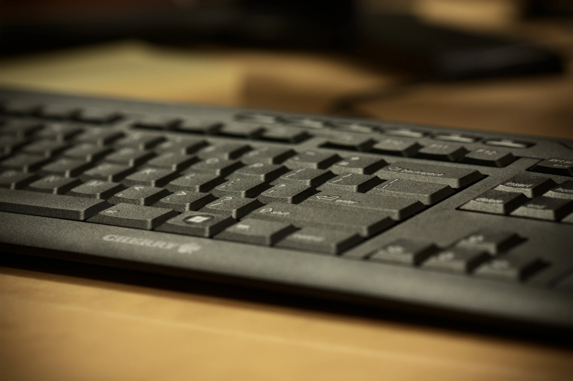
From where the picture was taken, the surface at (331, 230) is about 34.2 cm away.
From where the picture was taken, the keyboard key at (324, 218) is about 35.1 cm away.
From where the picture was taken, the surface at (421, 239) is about 33.4 cm away.
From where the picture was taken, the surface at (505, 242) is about 32.7 cm away.
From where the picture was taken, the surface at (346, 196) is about 36.7 cm away.
